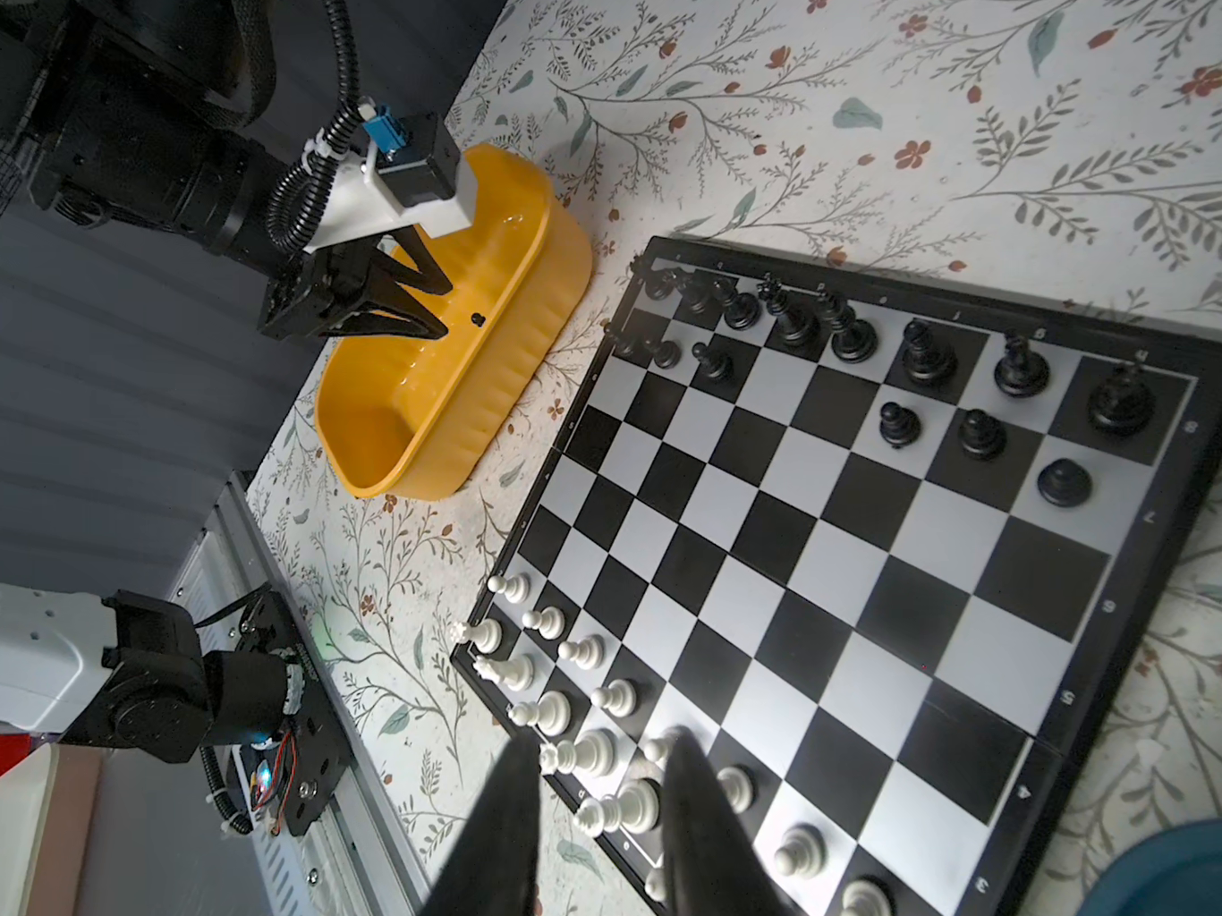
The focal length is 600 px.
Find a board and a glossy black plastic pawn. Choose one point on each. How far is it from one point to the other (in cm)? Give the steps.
Board: pixel (844, 601), depth ≈ 25.1 cm
Glossy black plastic pawn: pixel (982, 433), depth ≈ 22.8 cm
Gap in the image plane ≈ 7.9 cm
Depth gap = 25.1 - 22.8 = 2.3 cm
Distance = √(gap in the image plane² + depth gap²) = √(7.9² + 2.3²) = 8.2 cm
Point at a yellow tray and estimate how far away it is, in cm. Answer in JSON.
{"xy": [428, 445], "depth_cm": 39.6}
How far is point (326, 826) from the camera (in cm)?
42.3
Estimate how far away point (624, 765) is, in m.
0.285
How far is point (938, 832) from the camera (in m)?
0.211
